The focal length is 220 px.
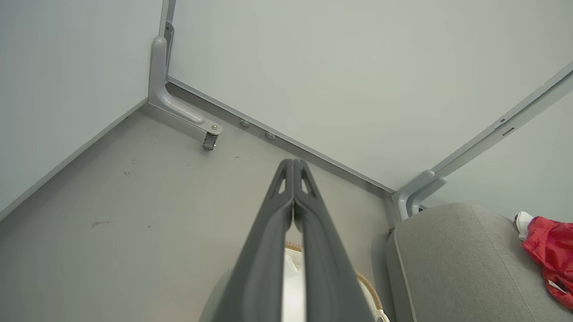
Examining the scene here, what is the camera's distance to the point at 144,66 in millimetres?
511

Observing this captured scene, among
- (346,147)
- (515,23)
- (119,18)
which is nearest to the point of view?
(119,18)

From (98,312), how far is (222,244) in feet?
0.83

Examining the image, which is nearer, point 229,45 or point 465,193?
point 229,45

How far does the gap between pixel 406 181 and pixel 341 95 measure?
456 millimetres

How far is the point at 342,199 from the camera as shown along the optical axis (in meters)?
0.85

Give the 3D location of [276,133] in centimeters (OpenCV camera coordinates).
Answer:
(-3.9, -13.8, 79.5)

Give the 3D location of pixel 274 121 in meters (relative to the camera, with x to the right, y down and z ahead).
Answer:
(-0.045, -0.173, 0.761)

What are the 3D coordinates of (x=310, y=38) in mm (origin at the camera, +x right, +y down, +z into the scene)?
(62, -356, 575)

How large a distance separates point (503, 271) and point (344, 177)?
0.59 m

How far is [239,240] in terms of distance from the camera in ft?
1.84

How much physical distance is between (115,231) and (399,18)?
2.675 ft

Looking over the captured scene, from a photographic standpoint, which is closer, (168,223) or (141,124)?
(168,223)

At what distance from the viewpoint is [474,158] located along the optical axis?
0.75 meters

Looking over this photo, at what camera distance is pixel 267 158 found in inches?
31.70

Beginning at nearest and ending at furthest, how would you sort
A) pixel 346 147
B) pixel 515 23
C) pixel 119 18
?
pixel 119 18 < pixel 515 23 < pixel 346 147

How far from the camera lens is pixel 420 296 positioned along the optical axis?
516 millimetres

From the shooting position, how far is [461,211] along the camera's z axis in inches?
21.56

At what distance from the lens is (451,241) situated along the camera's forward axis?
512 mm

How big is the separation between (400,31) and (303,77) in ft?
0.89

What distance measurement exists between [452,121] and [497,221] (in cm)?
32.6

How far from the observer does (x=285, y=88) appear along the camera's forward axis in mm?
677
